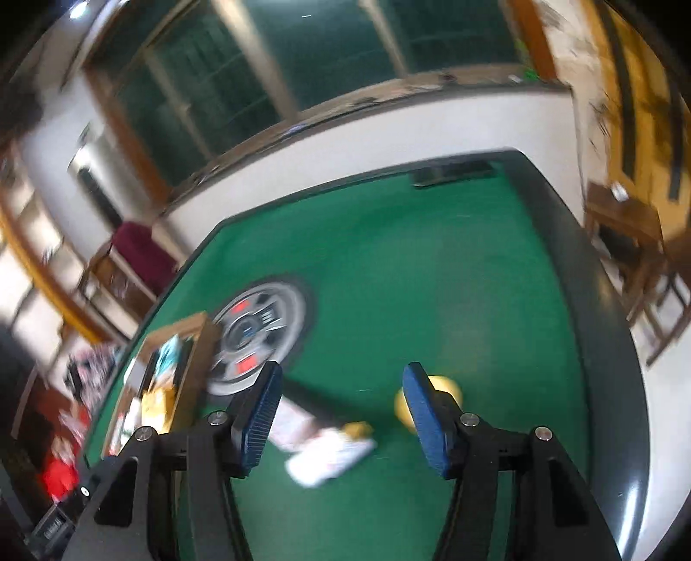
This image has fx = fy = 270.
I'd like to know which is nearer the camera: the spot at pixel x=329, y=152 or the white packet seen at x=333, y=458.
Closer: the white packet seen at x=333, y=458
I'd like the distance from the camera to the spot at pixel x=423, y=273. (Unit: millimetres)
I'd say 294 millimetres.
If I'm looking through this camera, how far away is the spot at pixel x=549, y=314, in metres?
Estimated at 0.191 metres.
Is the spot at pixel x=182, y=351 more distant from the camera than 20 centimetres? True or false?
true
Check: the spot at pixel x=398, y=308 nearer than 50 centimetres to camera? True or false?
true
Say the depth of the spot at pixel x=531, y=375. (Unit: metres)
Somewhere near 0.167 metres.
